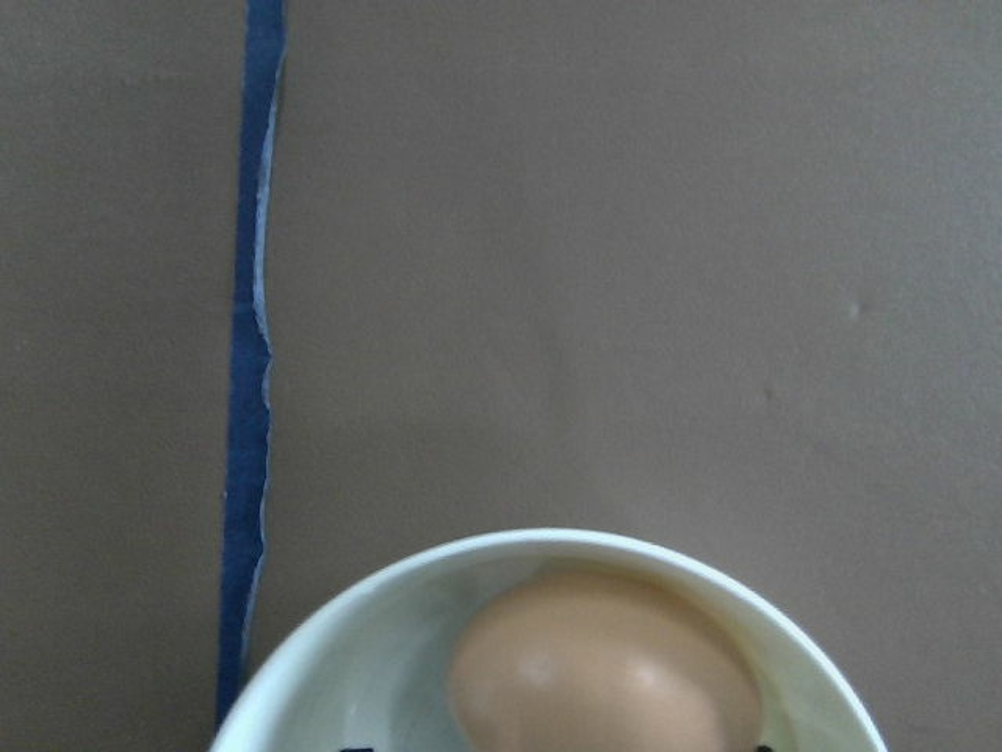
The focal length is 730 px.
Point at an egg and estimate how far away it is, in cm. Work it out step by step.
Location: (580, 661)
Opposite edges: (451, 661), (744, 661)
Size in the image = 744 − 451 = 293 px
Real size ≈ 5.9 cm
Distance = focal length × real size ÷ size in the image = 730 × 5.9 ÷ 293 = 14.7 cm
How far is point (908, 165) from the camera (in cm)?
17.6
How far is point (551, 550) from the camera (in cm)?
15.1
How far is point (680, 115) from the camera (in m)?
0.18
